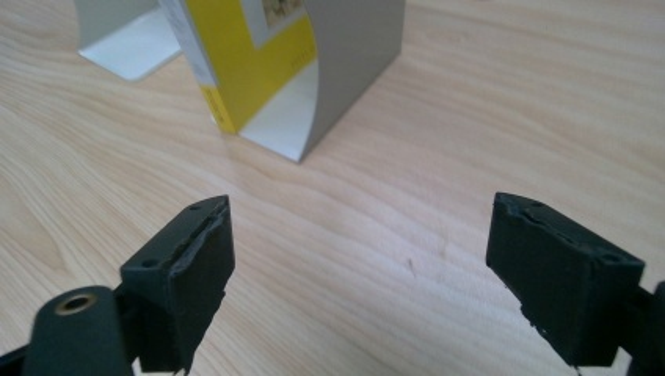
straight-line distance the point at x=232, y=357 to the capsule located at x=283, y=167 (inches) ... Not in this picture.
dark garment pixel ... No dark garment visible.
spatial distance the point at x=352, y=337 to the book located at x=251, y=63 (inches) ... 6.9
